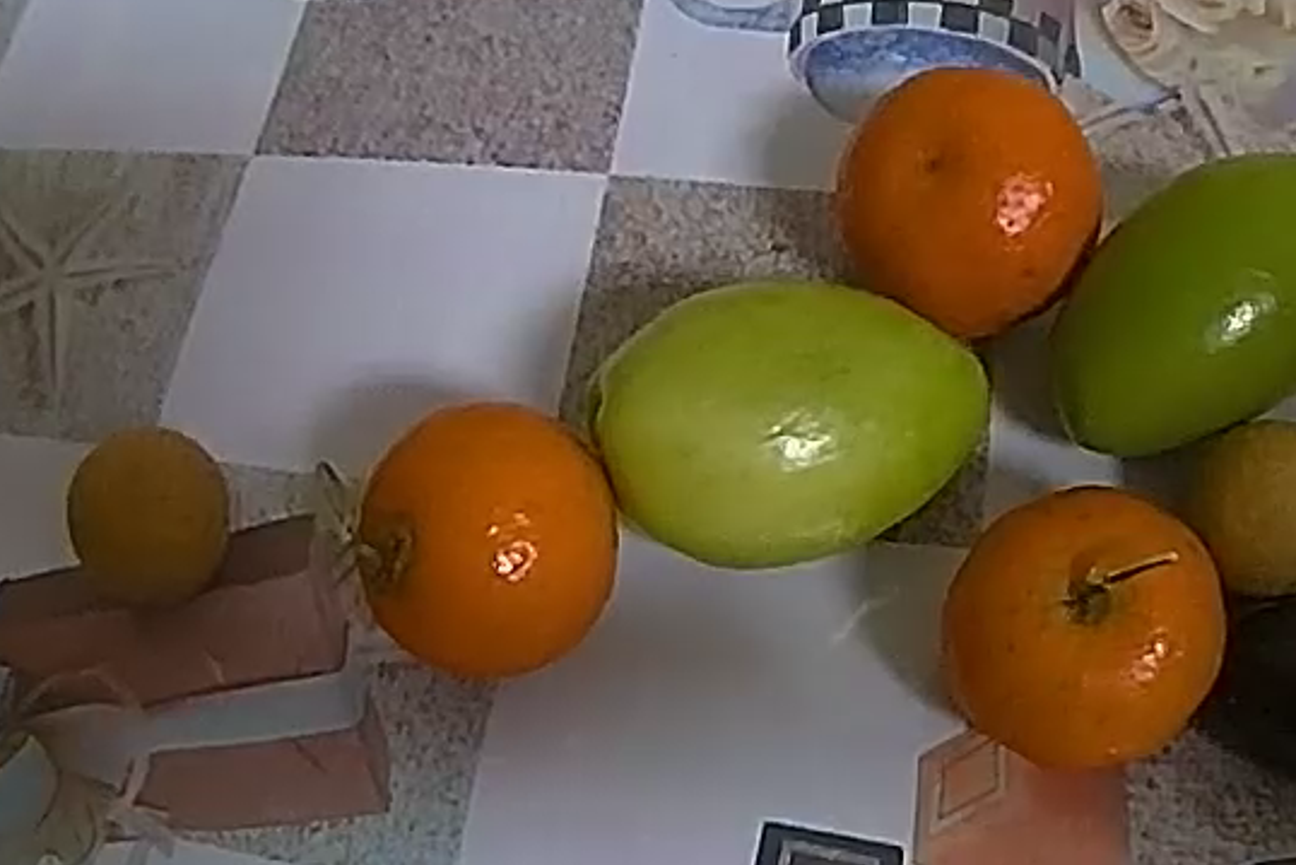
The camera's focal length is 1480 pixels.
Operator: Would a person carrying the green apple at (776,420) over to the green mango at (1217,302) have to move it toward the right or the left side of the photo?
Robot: Right.
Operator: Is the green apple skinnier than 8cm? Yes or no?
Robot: Yes.
